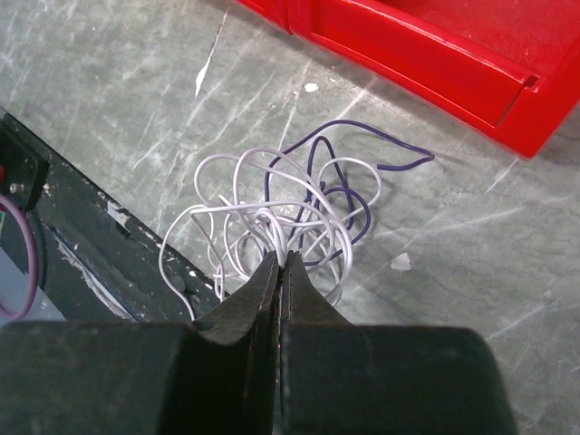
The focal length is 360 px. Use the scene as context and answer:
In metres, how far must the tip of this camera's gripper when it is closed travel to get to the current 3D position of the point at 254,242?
0.070

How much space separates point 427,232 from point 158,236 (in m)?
0.188

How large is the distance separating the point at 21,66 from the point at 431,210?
1.457 ft

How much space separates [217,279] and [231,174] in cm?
6.8

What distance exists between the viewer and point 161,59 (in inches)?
10.33

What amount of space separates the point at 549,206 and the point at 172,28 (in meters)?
0.261

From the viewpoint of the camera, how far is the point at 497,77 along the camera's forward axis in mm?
114

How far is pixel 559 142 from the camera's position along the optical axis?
0.141 metres

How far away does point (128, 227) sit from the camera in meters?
0.275

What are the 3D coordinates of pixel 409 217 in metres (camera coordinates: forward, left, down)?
(0.170, -0.053, 0.001)

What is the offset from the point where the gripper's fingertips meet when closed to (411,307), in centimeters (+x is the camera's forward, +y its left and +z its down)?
(1.9, -6.0, 2.5)

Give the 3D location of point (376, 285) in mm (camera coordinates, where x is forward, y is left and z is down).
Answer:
(177, -39, 35)

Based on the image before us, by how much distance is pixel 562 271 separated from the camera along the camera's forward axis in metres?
0.140

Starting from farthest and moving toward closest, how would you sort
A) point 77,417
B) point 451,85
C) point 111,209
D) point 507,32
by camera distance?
1. point 111,209
2. point 507,32
3. point 451,85
4. point 77,417

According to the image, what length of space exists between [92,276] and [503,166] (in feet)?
0.994

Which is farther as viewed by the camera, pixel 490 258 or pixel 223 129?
pixel 223 129

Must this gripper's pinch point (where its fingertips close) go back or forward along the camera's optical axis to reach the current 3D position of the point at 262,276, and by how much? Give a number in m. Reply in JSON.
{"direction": "back", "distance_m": 0.038}

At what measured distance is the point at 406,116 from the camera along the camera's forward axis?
17.2cm

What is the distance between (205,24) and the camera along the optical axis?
24.1 centimetres

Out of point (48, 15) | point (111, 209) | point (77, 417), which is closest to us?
point (77, 417)

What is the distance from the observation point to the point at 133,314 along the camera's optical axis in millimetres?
267

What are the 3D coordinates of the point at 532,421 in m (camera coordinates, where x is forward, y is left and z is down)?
(0.143, -0.096, 0.084)

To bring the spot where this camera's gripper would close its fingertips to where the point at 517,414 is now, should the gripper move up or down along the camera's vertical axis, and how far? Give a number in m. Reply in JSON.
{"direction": "down", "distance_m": 0.064}

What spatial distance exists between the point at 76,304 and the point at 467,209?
0.313 meters

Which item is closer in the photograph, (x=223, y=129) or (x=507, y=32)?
(x=507, y=32)

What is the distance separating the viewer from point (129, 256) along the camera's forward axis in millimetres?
274

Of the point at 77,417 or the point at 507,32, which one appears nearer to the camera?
the point at 77,417
